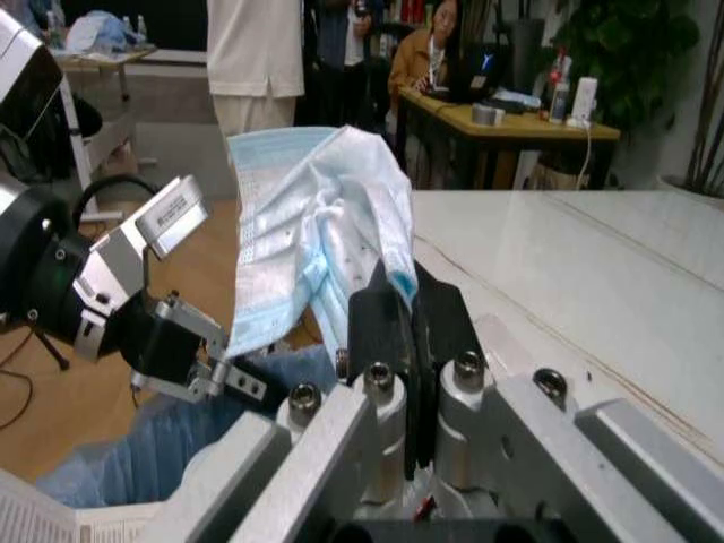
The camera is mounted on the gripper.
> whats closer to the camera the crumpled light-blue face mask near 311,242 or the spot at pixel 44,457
That would be the crumpled light-blue face mask near 311,242.
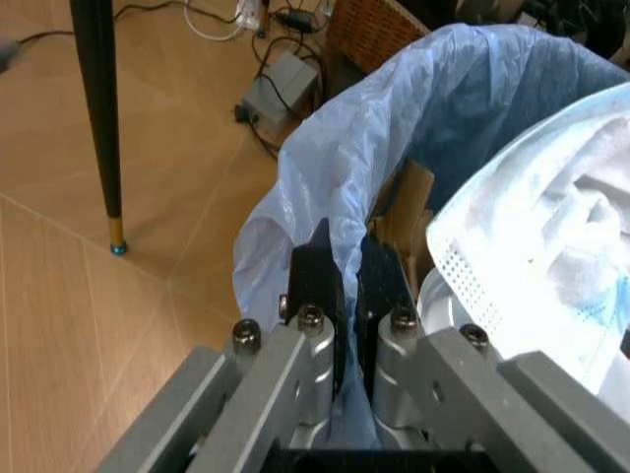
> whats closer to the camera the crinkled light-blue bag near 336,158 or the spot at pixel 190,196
That would be the crinkled light-blue bag near 336,158.
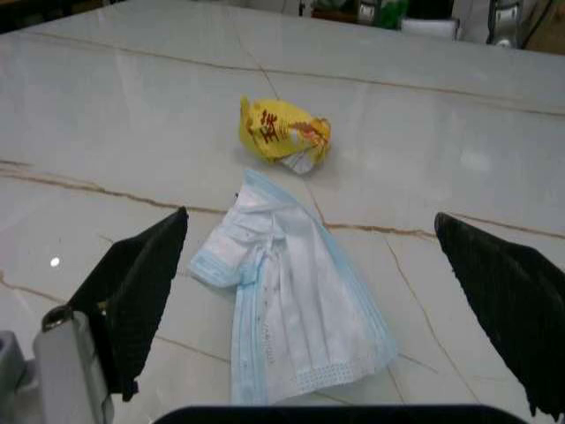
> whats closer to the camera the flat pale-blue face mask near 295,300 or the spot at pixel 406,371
That would be the spot at pixel 406,371.
